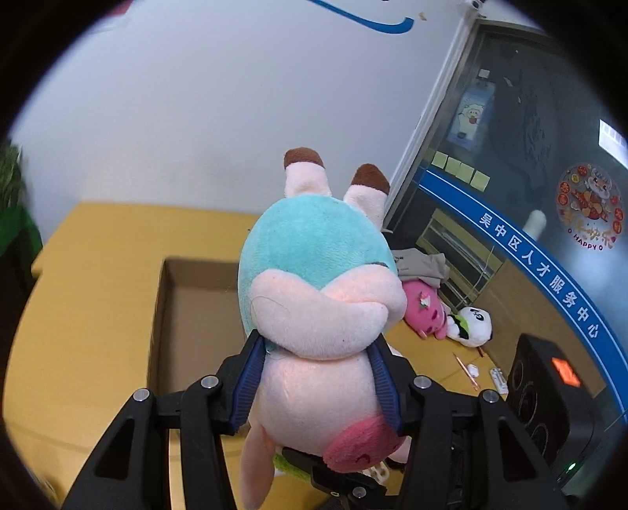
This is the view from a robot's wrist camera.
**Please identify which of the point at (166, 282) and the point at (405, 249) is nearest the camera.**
The point at (166, 282) is in front.

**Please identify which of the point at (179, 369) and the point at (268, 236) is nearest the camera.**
The point at (268, 236) is in front.

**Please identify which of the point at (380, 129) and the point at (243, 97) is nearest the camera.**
The point at (243, 97) is in front.

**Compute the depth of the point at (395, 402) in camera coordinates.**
Estimated at 7.2 centimeters.

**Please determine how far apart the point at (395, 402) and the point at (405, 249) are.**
Roughly 92.1 centimeters.

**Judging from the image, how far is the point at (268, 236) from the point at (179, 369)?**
Just about 33.9 centimeters.

